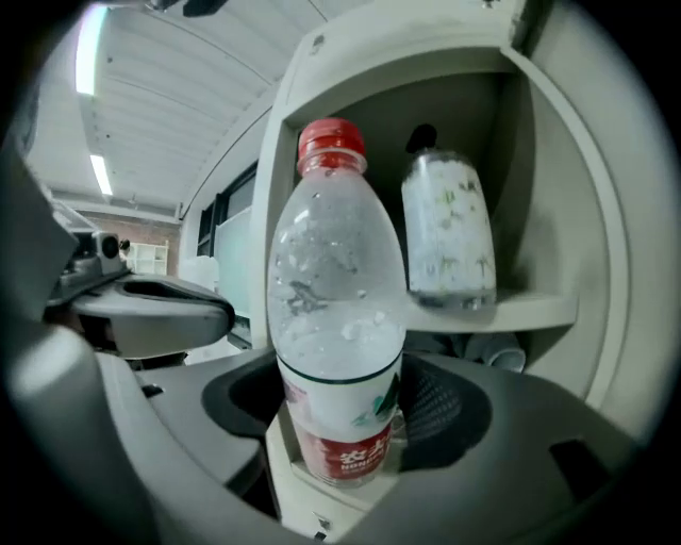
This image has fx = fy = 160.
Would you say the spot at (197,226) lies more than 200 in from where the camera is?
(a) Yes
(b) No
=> b
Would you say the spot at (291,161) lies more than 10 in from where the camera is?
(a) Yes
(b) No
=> b
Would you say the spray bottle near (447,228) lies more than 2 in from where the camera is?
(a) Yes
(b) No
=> a
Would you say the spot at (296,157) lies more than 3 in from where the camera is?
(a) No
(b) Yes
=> b
